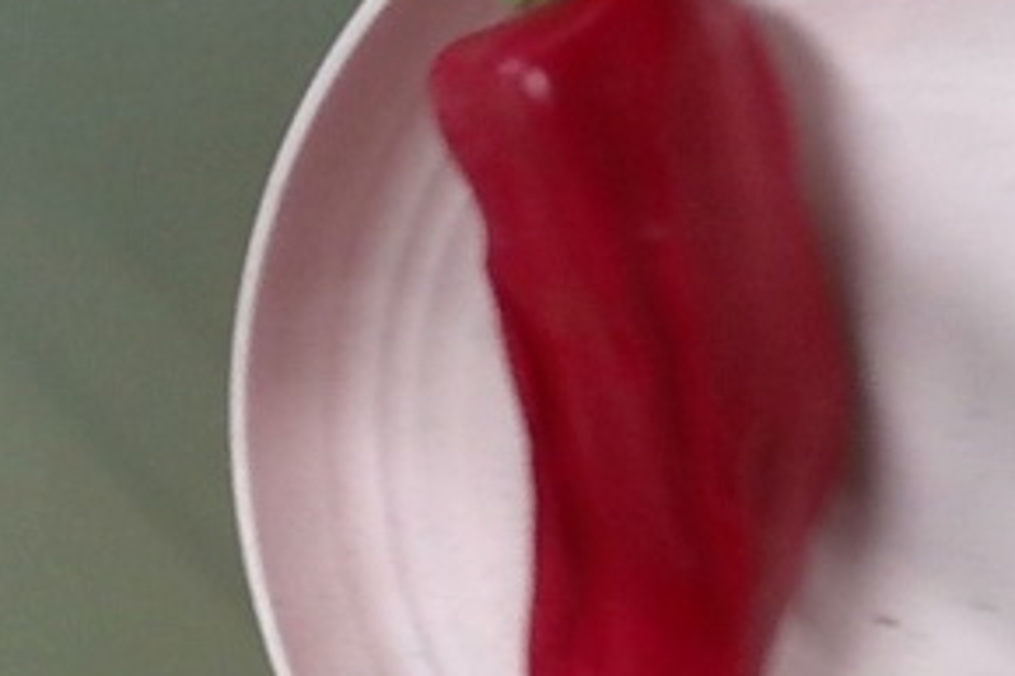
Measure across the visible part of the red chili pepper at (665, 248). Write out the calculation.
True size ≈ 4.1 cm
Edges: (496, 287), (810, 215)
Apparent size = √((810 - 496)² + (287 - 215)²) = 322 px
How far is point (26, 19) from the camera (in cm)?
25.6
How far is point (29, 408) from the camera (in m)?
0.279
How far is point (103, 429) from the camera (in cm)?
26.8
